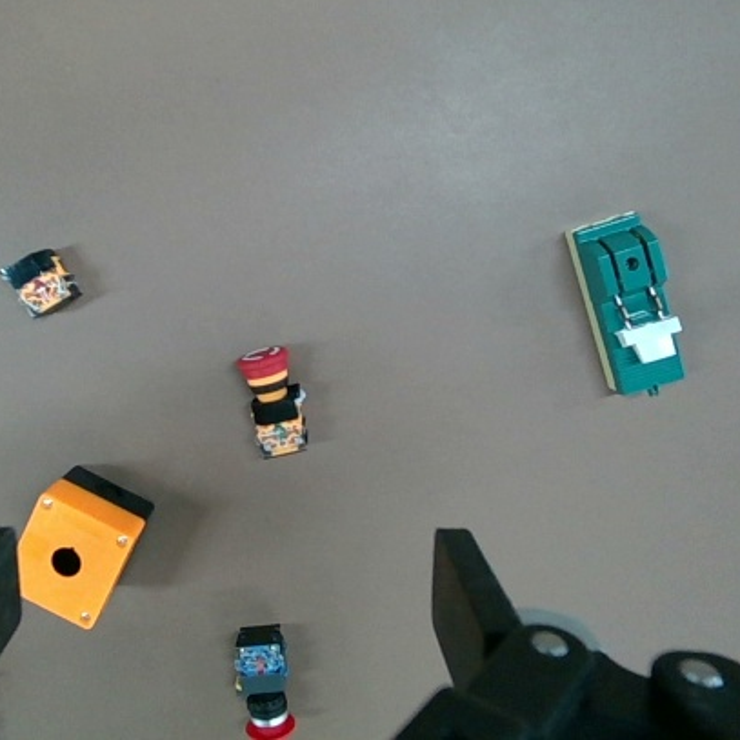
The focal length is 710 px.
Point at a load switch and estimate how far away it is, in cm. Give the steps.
Position in the image: (628, 306)
Edges: (607, 218), (655, 393)
Size in pixels = √((655 − 607)² + (393 − 218)²) = 181 px
Physical size ≈ 12.4 cm
Depth = focal length × physical size / size in pixels = 710 × 12.4 / 181 = 48.6 cm
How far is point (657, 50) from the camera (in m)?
0.48
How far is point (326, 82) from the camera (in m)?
0.50
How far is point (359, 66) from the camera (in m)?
0.50
